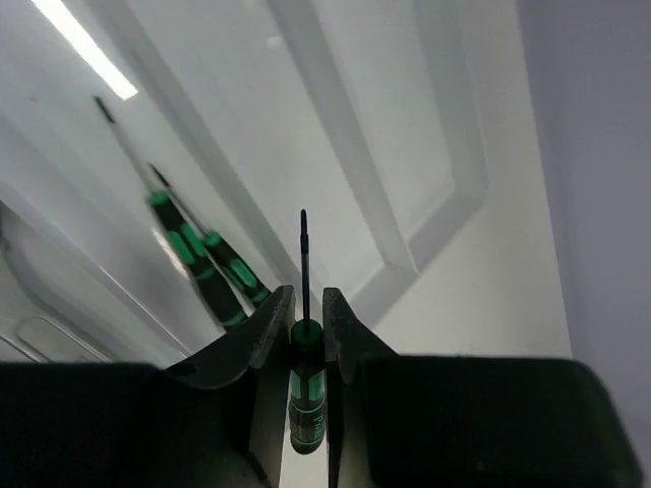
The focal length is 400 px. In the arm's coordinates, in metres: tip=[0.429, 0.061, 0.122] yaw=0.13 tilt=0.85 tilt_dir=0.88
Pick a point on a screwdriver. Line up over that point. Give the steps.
Screwdriver: at (306, 390)
Where the gripper would land: (202, 235)
Gap right in the image ~ -0.018 m (measured in the arm's xy plane; from this camera angle, the point appears right of the landing spot)
Gap up in the image ~ -0.021 m
Image right, in the arm's axes = (cos(yaw), sin(yaw)) = (cos(0.13), sin(0.13)) = (0.992, 0.130)
Image up, in the arm's axes = (-sin(yaw), cos(yaw)) = (-0.130, 0.992)
Move = gap right * image right + gap up * image up = -0.018 * (0.992, 0.130) + (-0.021) * (-0.130, 0.992) = (-0.015, -0.023) m
New position = tip + move = (0.429, 0.061) + (-0.015, -0.023) = (0.414, 0.038) m
Distance to move = sqrt((-0.015)**2 + (-0.023)**2) = 0.027 m
Lined up before moving (within 0.02 m)? 0.027 >= 0.02, so no
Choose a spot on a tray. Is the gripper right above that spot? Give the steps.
Tray: at (432, 194)
Where the gripper would land: (202, 235)
Gap right in the image ~ 0.208 m
Gap up in the image ~ -0.005 m (measured in the arm's xy plane; from this camera angle, the point appears above the landing spot)
Image right, in the arm's axes = (cos(yaw), sin(yaw)) = (cos(0.13), sin(0.13)) = (0.992, 0.130)
Image up, in the arm's axes = (-sin(yaw), cos(yaw)) = (-0.130, 0.992)
Move = gap right * image right + gap up * image up = 0.208 * (0.992, 0.130) + (-0.005) * (-0.130, 0.992) = (0.207, 0.022) m
New position = tip + move = (0.429, 0.061) + (0.207, 0.022) = (0.636, 0.083) m
Distance to move = sqrt(0.207**2 + 0.022**2) = 0.208 m
Lined up (within 0.02 m)? 0.208 >= 0.02, so no
